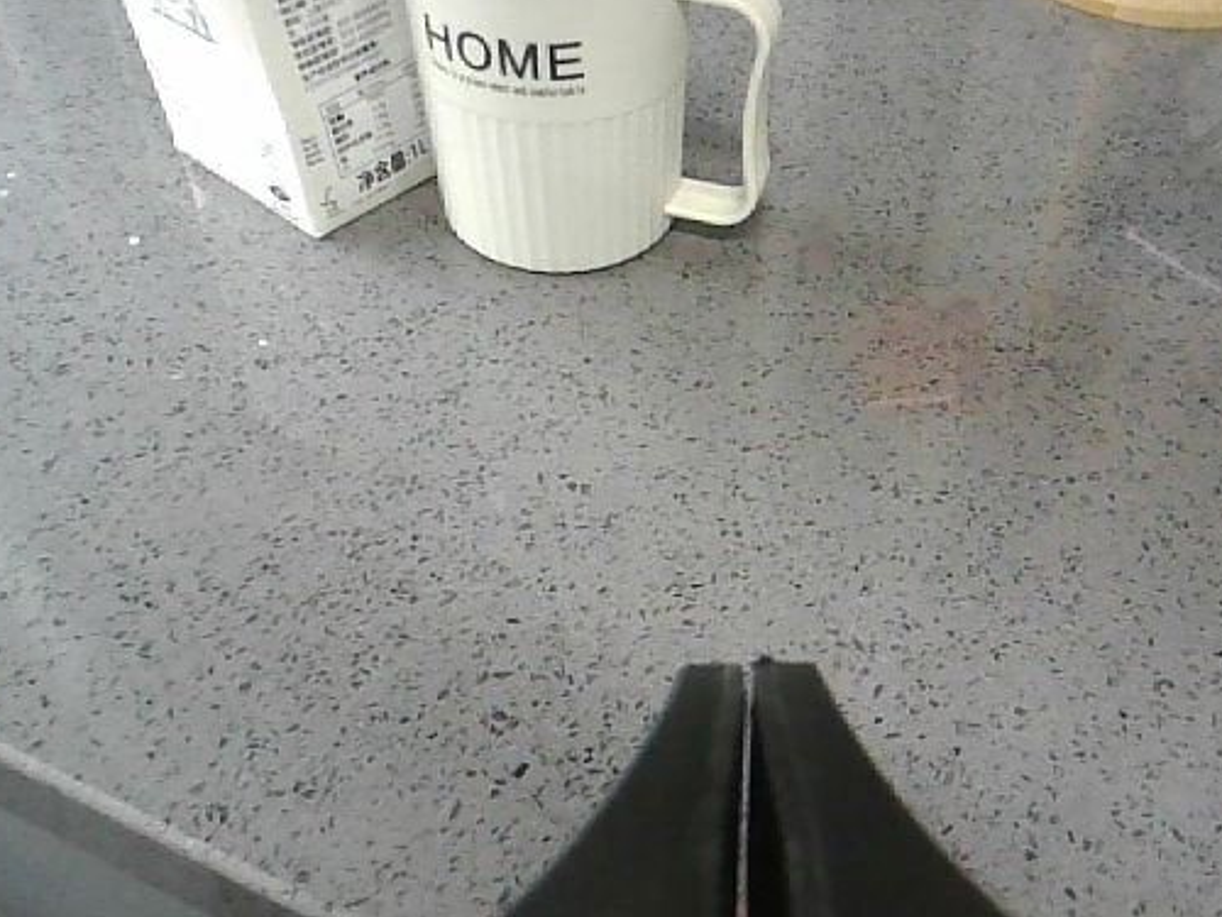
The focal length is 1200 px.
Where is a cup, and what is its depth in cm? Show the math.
Location: (546, 18)
Endpoints: (424, 86), (766, 86)
Apparent span = 766 - 424 = 342 px
Real span: about 9.5 cm
Distance = focal length * real span / apparent span = 1200 * 9.5 / 342 = 33.3 cm
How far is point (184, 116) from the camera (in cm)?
38.4
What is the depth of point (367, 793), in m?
0.25
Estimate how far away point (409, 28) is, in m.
0.36
